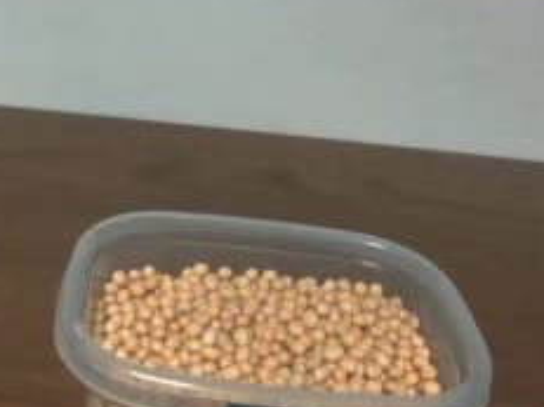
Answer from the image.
Input: Checking: how far is the spot at pixel column 290, row 238 from my camera right now in metres?
Output: 0.353
Input: Checking: how far is the spot at pixel column 418, row 24 from my camera right now in metres?
Output: 0.624
Input: Checking: how far is the spot at pixel column 486, row 8 from my camera right now in metres?
Output: 0.627
Input: Checking: how far is the spot at pixel column 363, row 8 from my camera right now in metres?
Output: 0.610
Input: Checking: how far is the spot at pixel column 326, row 151 from my camera right now in metres?
Output: 0.631
Input: Checking: how far is the spot at pixel column 312, row 297 from my camera right now in metres?
Output: 0.336
